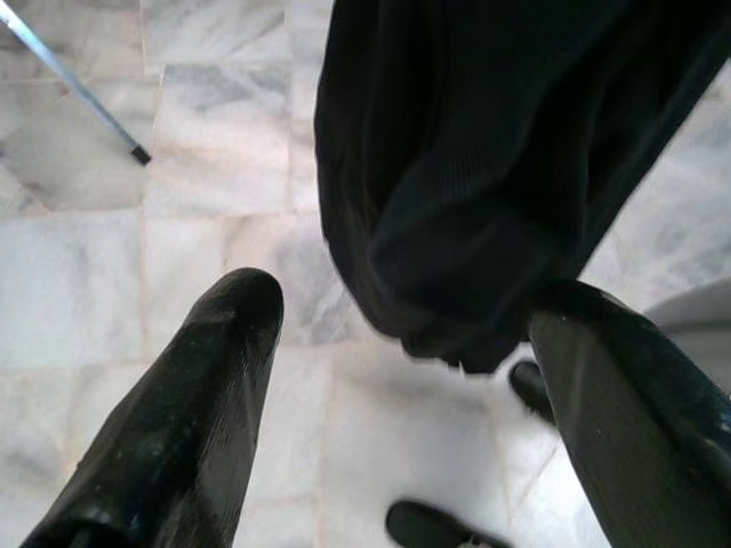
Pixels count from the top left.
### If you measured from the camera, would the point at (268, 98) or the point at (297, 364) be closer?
point at (297, 364)

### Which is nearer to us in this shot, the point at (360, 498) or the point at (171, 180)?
point at (360, 498)

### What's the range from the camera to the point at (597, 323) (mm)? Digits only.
77

